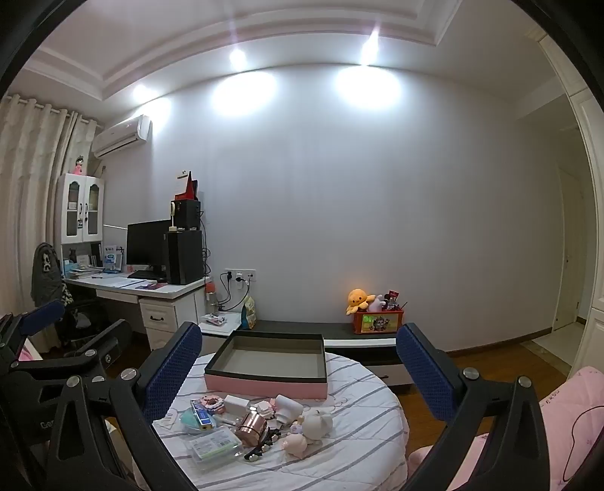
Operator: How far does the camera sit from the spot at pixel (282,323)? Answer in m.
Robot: The depth is 1.668 m.
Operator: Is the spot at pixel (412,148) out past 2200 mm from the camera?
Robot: No.
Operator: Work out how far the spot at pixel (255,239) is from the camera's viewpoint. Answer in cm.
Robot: I'd estimate 166.3 cm.
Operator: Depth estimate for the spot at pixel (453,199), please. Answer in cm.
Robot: It's about 148.1 cm away.
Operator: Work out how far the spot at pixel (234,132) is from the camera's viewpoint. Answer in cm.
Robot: Around 161.4 cm.
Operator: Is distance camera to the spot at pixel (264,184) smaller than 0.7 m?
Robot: No.
